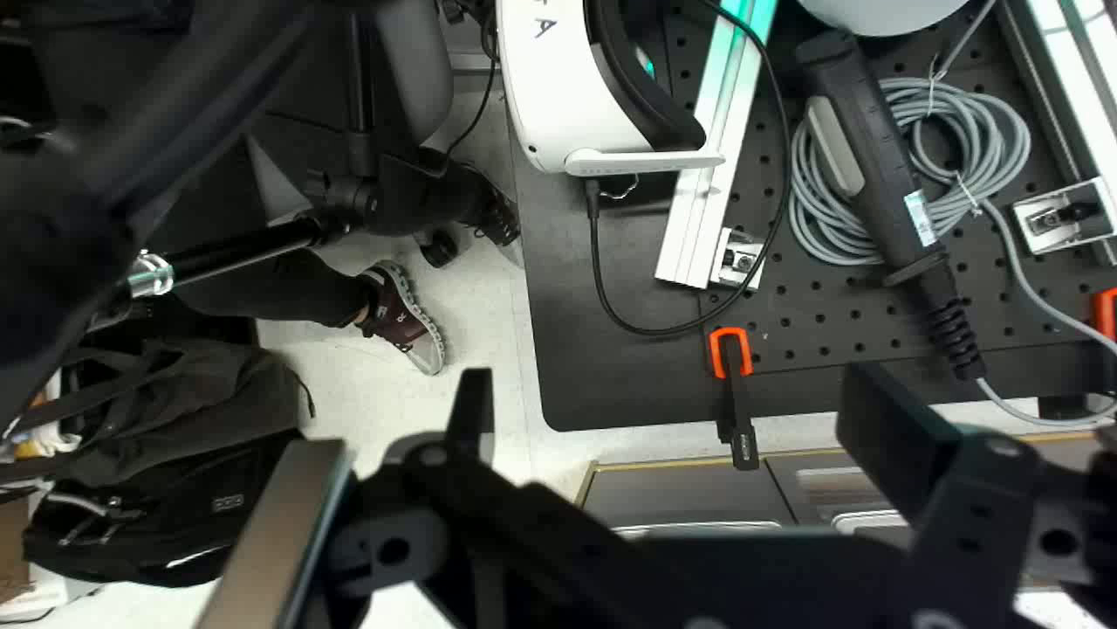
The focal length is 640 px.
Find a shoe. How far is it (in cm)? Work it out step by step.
Pixel: (397, 321)
Opposite edges: (365, 271), (423, 372)
Size in the image = √((423 − 365)² + (372 − 271)²) = 116 px
Actual size ≈ 23.1 cm
Distance from the camera = focal length × actual size ÷ size in the image = 640 × 23.1 ÷ 116 = 127.4 cm
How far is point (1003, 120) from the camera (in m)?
0.494
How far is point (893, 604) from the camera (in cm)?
7.1
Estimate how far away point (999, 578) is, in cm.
7.7
